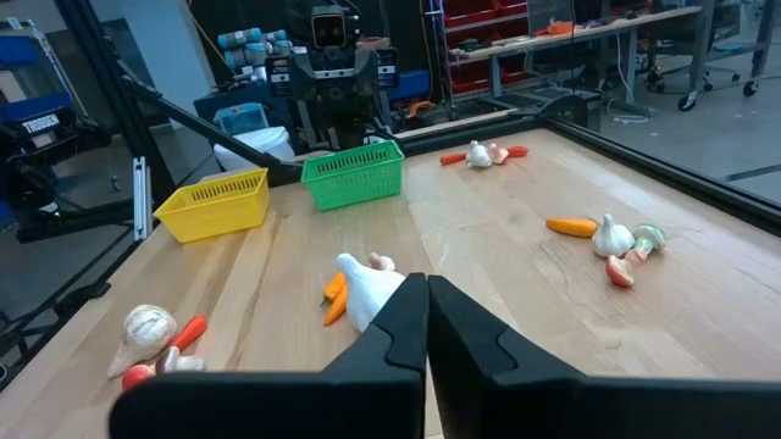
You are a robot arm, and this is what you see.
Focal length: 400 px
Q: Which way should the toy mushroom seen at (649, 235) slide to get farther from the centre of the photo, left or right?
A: right
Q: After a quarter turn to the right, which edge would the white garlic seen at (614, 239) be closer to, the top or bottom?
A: bottom
